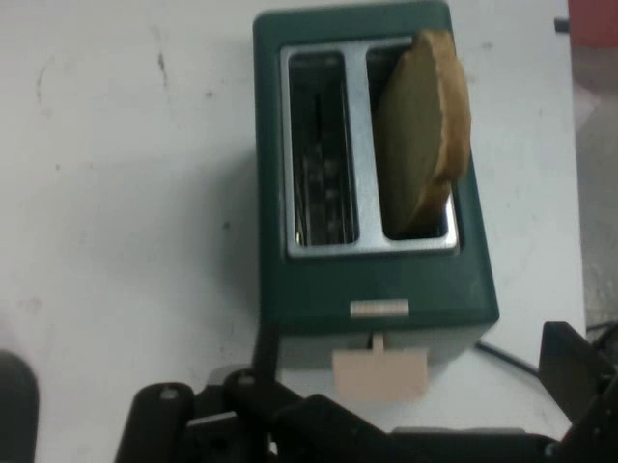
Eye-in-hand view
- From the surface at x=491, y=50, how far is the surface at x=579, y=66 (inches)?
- 30 in.
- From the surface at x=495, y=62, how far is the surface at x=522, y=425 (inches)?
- 12 in.
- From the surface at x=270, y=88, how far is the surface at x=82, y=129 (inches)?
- 10 in.
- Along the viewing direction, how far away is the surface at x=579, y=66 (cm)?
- 119 cm.
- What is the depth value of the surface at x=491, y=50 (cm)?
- 54 cm.
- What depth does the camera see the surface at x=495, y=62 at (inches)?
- 21 in.
